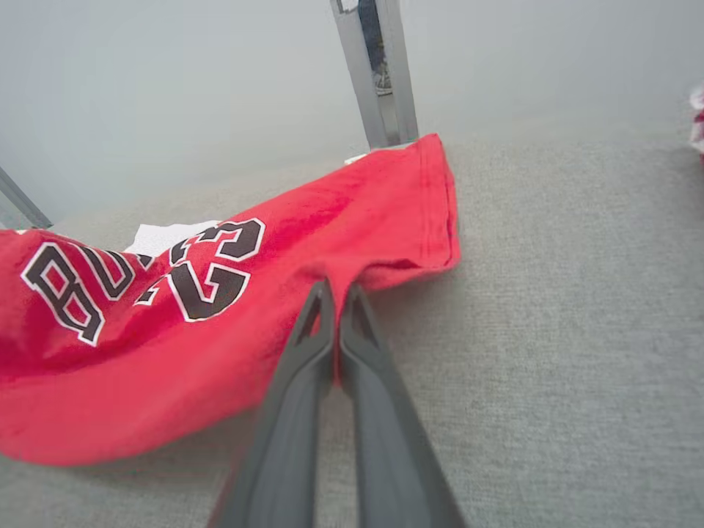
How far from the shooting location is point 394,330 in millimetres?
198

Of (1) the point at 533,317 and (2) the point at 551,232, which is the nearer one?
(1) the point at 533,317

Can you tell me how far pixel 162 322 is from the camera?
0.760 feet

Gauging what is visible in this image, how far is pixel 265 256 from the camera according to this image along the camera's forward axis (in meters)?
0.257

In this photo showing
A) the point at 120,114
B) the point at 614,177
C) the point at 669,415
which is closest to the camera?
the point at 669,415

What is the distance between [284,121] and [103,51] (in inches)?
14.69

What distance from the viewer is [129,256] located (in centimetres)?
25.4

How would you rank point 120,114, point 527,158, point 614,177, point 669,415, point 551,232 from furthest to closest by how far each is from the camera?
point 120,114
point 527,158
point 614,177
point 551,232
point 669,415

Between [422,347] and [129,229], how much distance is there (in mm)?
384

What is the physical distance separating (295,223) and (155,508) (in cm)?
19.1

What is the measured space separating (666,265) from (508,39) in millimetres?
504

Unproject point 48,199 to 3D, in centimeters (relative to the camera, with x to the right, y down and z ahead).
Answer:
(-84.5, -17.9, 92.2)

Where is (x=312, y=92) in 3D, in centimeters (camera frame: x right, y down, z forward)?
(-7.2, -31.1, 64.7)

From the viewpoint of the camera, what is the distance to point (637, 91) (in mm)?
574

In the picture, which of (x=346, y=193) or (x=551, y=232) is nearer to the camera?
(x=551, y=232)

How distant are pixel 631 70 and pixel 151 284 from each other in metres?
0.711

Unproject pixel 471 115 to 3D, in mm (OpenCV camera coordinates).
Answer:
(205, -256, 635)

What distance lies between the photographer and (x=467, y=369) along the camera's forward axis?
0.565 feet

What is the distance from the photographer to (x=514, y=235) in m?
0.227

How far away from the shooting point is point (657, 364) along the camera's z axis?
0.505 ft

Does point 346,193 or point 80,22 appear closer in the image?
point 346,193

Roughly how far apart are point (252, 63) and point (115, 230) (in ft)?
1.295

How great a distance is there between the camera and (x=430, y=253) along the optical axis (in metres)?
0.223
